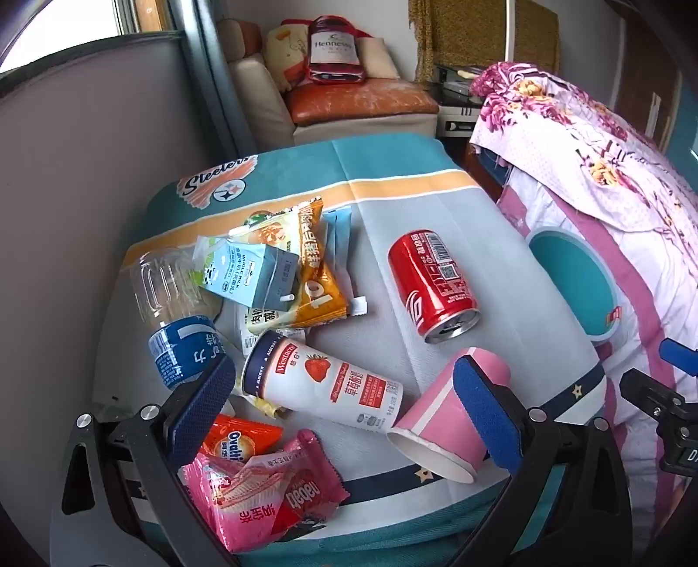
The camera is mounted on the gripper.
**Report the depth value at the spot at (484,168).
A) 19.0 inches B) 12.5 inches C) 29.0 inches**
C) 29.0 inches

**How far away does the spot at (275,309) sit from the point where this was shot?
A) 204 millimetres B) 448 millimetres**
A) 204 millimetres

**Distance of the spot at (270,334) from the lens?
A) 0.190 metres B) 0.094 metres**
A) 0.190 metres

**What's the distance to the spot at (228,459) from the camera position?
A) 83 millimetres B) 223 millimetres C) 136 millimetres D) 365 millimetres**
C) 136 millimetres

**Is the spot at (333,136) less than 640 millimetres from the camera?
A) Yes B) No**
B) No

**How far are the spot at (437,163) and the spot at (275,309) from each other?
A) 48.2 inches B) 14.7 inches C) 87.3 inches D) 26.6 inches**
B) 14.7 inches

